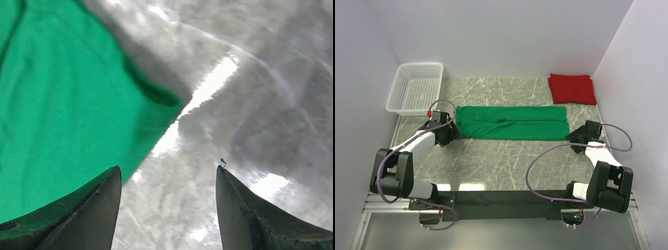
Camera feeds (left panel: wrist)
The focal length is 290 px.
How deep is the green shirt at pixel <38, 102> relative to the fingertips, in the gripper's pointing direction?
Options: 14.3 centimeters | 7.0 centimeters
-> 7.0 centimeters
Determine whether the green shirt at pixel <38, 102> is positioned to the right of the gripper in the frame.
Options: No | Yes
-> No
